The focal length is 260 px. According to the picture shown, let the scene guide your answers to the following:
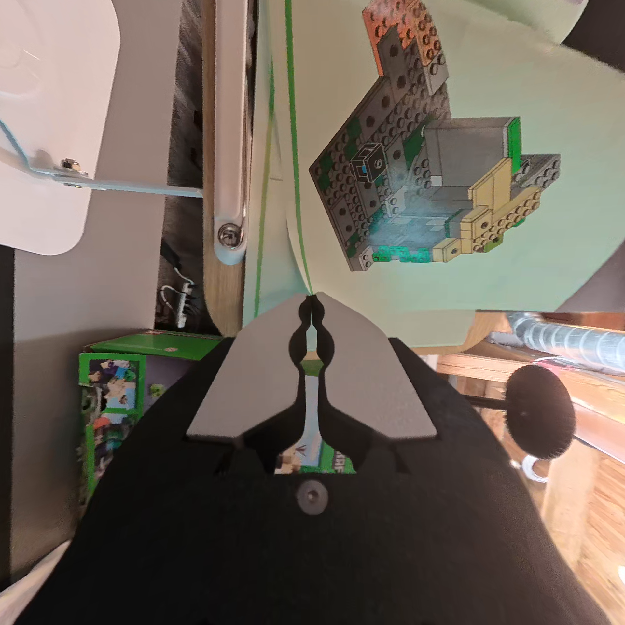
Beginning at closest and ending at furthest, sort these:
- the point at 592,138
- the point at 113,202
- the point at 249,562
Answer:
1. the point at 249,562
2. the point at 592,138
3. the point at 113,202

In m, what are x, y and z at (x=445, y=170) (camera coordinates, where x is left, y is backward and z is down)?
(-0.068, -0.135, -0.073)

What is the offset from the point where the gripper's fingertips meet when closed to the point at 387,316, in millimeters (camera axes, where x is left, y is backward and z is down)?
(-50, -31, 11)

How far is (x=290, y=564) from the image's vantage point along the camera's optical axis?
0.042 meters

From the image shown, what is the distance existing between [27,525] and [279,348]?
0.300 meters

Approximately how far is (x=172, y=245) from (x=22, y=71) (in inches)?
56.42

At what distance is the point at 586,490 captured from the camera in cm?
239.2

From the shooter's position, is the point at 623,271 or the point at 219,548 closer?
the point at 219,548

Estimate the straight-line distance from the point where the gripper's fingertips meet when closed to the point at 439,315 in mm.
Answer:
103

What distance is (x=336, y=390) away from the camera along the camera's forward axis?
7.6 centimetres

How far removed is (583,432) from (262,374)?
2.644 metres

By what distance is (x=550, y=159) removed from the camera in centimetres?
14.0

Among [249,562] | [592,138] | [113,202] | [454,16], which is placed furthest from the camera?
[113,202]

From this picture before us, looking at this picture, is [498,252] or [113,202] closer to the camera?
[498,252]

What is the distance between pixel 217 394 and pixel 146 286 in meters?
0.296

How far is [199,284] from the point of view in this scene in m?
1.606

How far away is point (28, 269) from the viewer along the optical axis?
0.626ft

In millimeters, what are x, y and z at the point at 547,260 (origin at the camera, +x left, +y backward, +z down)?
(-156, -174, -35)

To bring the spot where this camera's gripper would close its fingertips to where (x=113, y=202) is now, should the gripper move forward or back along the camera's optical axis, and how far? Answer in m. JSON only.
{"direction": "forward", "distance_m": 0.108}

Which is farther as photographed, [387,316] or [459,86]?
[387,316]

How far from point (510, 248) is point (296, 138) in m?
0.144

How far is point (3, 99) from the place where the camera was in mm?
159

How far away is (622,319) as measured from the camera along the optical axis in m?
2.266

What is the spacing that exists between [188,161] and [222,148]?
1.714 m

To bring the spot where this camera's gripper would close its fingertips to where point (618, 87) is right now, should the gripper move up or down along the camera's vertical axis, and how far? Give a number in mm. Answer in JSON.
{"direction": "up", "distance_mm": 104}

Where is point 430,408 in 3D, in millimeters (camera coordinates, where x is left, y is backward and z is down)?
(-32, -71, 26)

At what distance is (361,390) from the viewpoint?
7.5 cm
